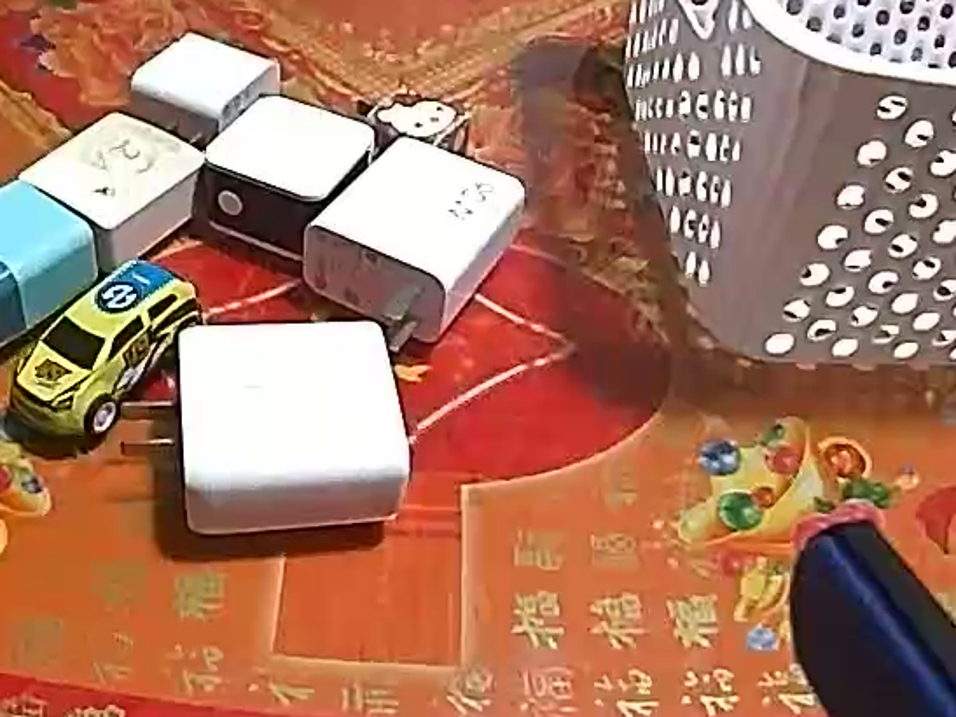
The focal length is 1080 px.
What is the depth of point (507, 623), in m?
0.263
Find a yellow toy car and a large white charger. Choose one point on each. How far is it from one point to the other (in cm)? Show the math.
Yellow toy car: at (102, 348), depth: about 29.6 cm
Large white charger: at (289, 427), depth: about 26.5 cm
Difference across the image: about 5.6 cm
Depth difference = 29.6 - 26.5 = 3.1 cm
Total distance = sqrt(difference across the image^2 + depth difference^2) = sqrt(5.6^2 + 3.1^2) = 6.4 cm
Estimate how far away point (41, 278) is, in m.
0.319
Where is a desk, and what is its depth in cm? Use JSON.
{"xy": [722, 686], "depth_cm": 24.6}
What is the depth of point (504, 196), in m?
0.348
